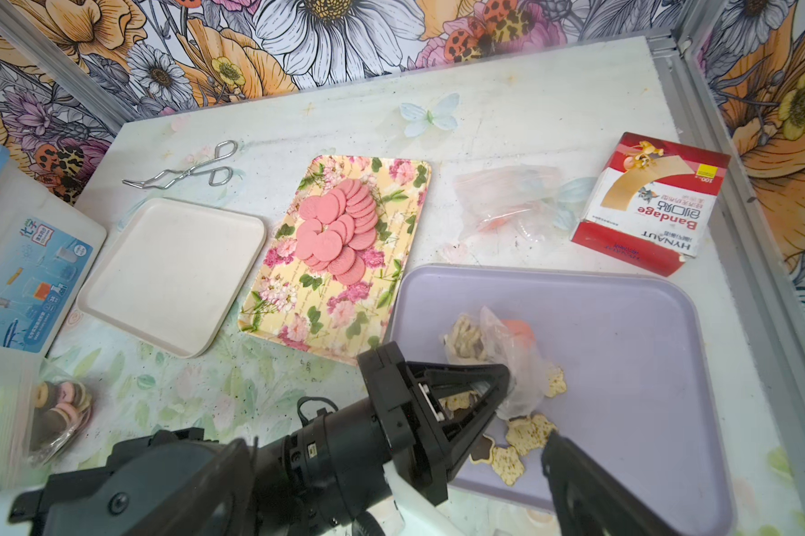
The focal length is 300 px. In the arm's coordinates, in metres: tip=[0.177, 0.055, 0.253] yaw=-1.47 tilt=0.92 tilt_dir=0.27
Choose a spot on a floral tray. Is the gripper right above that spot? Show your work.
Floral tray: pixel (328, 318)
Going straight down, the gripper lands at: (436, 440)
Offset right in the picture ≈ -0.154 m
Offset up in the picture ≈ 0.126 m
Picture right, in the arm's axes = (cos(yaw), sin(yaw)) = (cos(-1.47), sin(-1.47)) = (0.101, -0.995)
Picture up, in the arm's axes = (-sin(yaw), cos(yaw)) = (0.995, 0.101)
Move = offset right · picture right + offset up · picture up = -0.154 · (0.101, -0.995) + 0.126 · (0.995, 0.101) = (0.110, 0.166) m
Goal = tip + move = (0.177, 0.055) + (0.110, 0.166) = (0.287, 0.221) m
Length of the move = √(0.110² + 0.166²) = 0.199 m
Lined up (within 0.02 m)? 0.199 ≥ 0.02, so no
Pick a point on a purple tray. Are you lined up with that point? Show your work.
Purple tray: pixel (617, 328)
Going straight down, the gripper lands at: (436, 440)
Offset right in the picture ≈ 0.177 m
Offset up in the picture ≈ 0.097 m
Picture right, in the arm's axes = (cos(yaw), sin(yaw)) = (cos(-1.47), sin(-1.47)) = (0.101, -0.995)
Picture up, in the arm's axes = (-sin(yaw), cos(yaw)) = (0.995, 0.101)
Move = offset right · picture right + offset up · picture up = 0.177 · (0.101, -0.995) + 0.097 · (0.995, 0.101) = (0.114, -0.166) m
Goal = tip + move = (0.177, 0.055) + (0.114, -0.166) = (0.291, -0.111) m
Length of the move = √(0.114² + (-0.166)²) = 0.201 m
Lined up (within 0.02 m)? 0.201 ≥ 0.02, so no
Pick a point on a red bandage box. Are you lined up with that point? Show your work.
Red bandage box: pixel (644, 221)
Going straight down, the gripper lands at: (436, 440)
Offset right in the picture ≈ 0.213 m
Offset up in the picture ≈ 0.192 m
Picture right, in the arm's axes = (cos(yaw), sin(yaw)) = (cos(-1.47), sin(-1.47)) = (0.101, -0.995)
Picture up, in the arm's axes = (-sin(yaw), cos(yaw)) = (0.995, 0.101)
Move = offset right · picture right + offset up · picture up = 0.213 · (0.101, -0.995) + 0.192 · (0.995, 0.101) = (0.213, -0.193) m
Goal = tip + move = (0.177, 0.055) + (0.213, -0.193) = (0.390, -0.138) m
Length of the move = √(0.213² + (-0.193)²) = 0.287 m
Lined up (within 0.02 m)? 0.287 ≥ 0.02, so no
